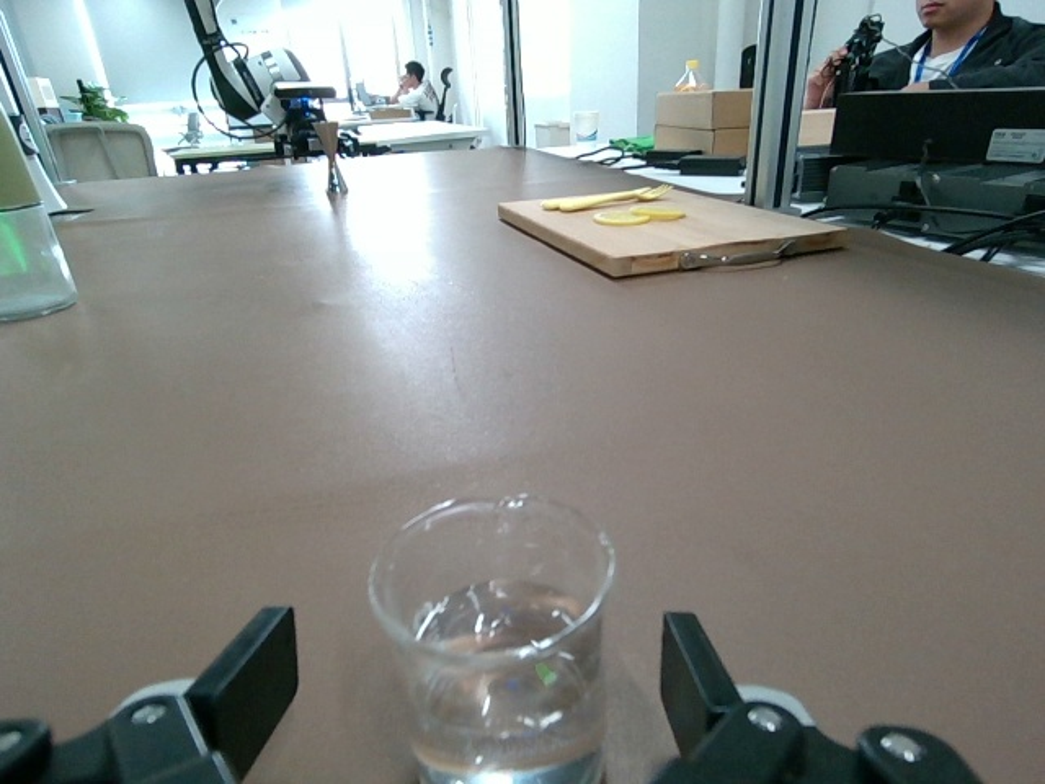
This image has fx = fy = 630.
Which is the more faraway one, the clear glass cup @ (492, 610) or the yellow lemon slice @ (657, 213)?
The yellow lemon slice.
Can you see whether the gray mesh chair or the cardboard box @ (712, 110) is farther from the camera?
The gray mesh chair.
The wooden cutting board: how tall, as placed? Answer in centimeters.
1.8 centimeters.
